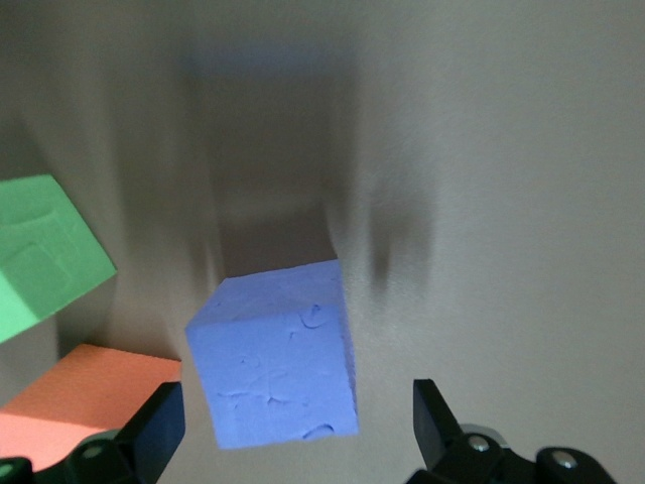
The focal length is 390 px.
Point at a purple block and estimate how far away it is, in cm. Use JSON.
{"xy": [269, 340], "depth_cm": 14.9}
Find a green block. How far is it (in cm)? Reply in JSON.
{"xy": [52, 257], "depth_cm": 17.4}
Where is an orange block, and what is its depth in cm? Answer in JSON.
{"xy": [97, 387], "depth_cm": 18.9}
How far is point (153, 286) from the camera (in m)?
0.209
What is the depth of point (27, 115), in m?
0.188
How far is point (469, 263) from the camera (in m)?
0.200
